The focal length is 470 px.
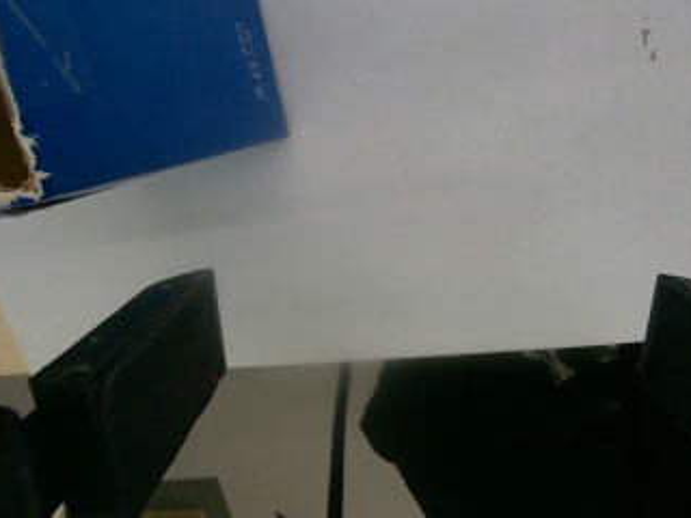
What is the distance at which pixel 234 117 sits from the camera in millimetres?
195

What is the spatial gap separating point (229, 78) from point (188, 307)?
136 mm

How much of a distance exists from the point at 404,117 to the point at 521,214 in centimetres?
8.1

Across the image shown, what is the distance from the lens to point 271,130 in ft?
0.76

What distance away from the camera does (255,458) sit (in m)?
1.15

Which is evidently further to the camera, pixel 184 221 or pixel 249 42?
pixel 184 221

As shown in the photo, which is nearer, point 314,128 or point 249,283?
point 314,128

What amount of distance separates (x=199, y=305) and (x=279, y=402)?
1035mm

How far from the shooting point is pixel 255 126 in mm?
215

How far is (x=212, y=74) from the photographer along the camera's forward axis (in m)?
0.18

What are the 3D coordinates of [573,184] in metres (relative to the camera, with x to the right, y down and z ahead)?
(0.119, -0.039, 0.236)

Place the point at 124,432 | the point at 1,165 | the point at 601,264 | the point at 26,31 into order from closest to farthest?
the point at 124,432, the point at 26,31, the point at 1,165, the point at 601,264

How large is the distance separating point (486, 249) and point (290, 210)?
11.4 cm

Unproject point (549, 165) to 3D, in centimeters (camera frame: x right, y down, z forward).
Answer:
(10.6, -4.9, 23.6)

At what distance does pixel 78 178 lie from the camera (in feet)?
0.38

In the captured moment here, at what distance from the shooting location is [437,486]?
386 millimetres

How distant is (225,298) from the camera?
301mm

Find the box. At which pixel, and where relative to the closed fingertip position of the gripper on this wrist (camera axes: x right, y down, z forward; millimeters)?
(128,89), offset (-78, -54, 21)
